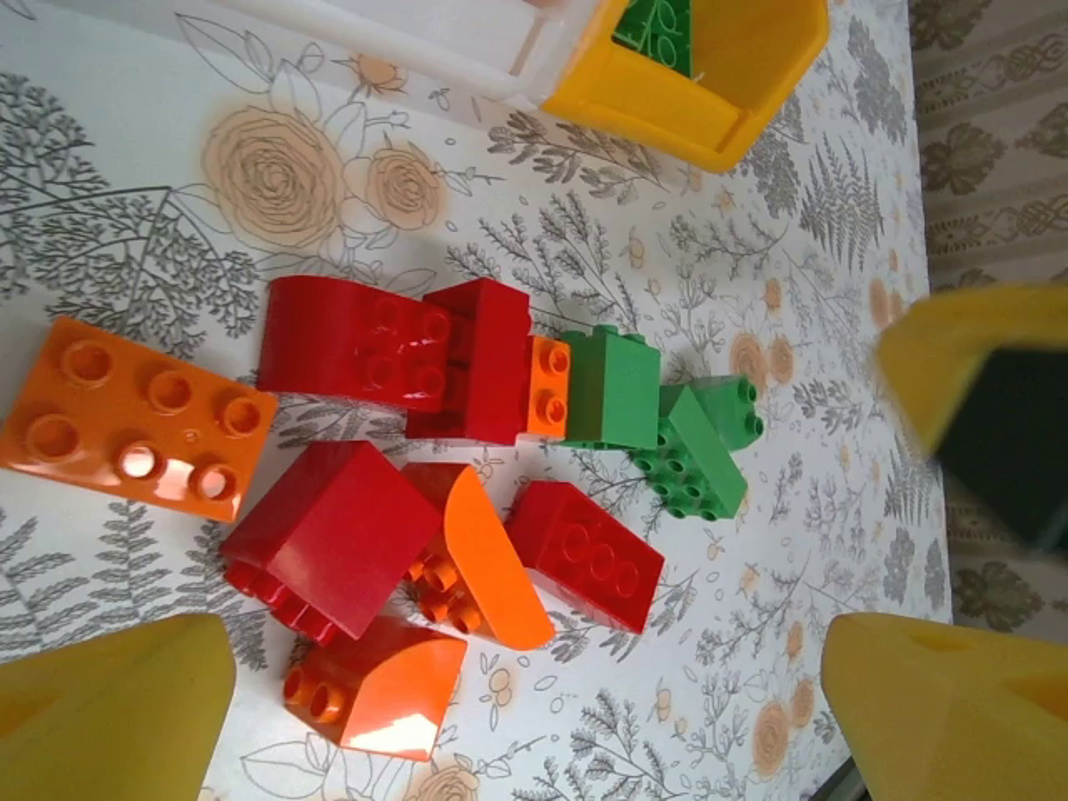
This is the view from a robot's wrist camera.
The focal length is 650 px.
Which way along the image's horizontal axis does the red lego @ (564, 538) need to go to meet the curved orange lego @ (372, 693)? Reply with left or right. Left.
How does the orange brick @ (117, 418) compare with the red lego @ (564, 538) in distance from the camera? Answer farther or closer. Closer.
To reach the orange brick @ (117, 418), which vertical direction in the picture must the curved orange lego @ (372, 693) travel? Up.
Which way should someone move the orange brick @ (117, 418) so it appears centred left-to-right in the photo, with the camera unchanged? Right.
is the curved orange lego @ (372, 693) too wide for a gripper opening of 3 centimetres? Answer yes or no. Yes.
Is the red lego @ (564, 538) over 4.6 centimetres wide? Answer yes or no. No.
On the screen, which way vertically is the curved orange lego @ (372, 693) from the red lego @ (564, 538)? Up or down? Down.
